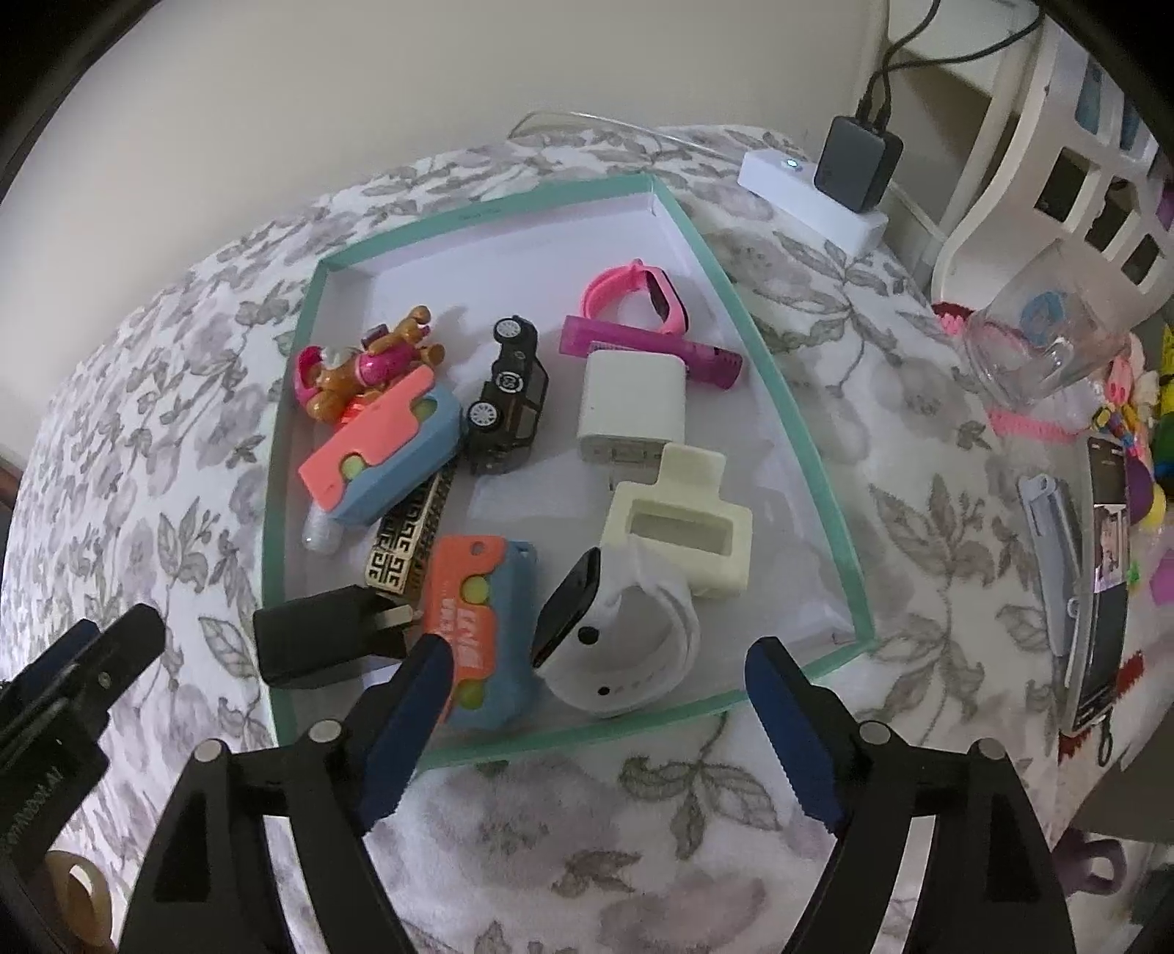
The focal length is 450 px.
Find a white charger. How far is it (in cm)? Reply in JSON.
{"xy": [635, 404], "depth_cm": 17.1}
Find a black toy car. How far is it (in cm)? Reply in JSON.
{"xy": [511, 397], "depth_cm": 17.2}
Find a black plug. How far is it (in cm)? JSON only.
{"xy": [323, 635], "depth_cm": 13.5}
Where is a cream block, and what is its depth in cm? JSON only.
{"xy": [683, 525], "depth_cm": 16.0}
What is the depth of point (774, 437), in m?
0.189
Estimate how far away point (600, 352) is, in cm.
18.0
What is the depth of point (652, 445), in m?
0.170
